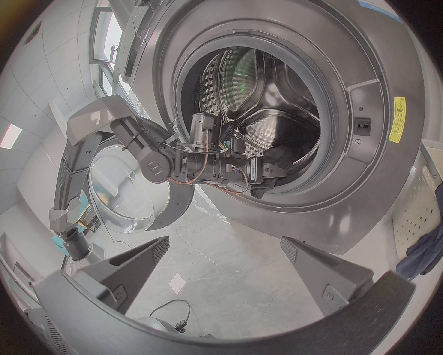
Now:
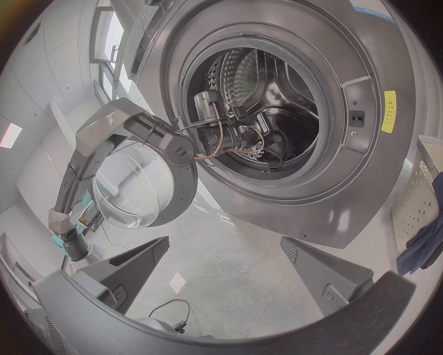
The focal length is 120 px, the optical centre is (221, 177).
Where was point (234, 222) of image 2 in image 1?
[232, 226]
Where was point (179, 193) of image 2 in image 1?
[176, 197]
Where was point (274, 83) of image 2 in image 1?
[273, 84]
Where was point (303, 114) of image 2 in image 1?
[304, 116]
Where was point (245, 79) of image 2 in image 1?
[243, 80]
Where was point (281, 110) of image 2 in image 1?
[280, 112]
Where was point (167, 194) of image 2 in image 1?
[163, 199]
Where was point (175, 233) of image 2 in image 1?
[173, 235]
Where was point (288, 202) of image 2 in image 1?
[287, 209]
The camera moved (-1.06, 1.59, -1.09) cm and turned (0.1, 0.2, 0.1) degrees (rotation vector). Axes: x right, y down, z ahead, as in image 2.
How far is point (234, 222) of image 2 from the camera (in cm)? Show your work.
In image 1: (232, 226)
Lens distortion: small
Corrected for the turn = (232, 226) rotated by (-0.1, -0.2, -0.1) degrees = (232, 226)
Parallax in y = 226 − 222 = 4 px, too small to triangulate
Depth by eye ≈ 61.7 cm
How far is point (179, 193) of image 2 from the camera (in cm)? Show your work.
In image 1: (176, 197)
Lens distortion: small
Corrected for the turn = (176, 197) rotated by (-0.1, -0.2, -0.1) degrees = (176, 197)
Parallax in y = 197 − 193 = 4 px, too small to triangulate
Depth by eye ≈ 41.4 cm
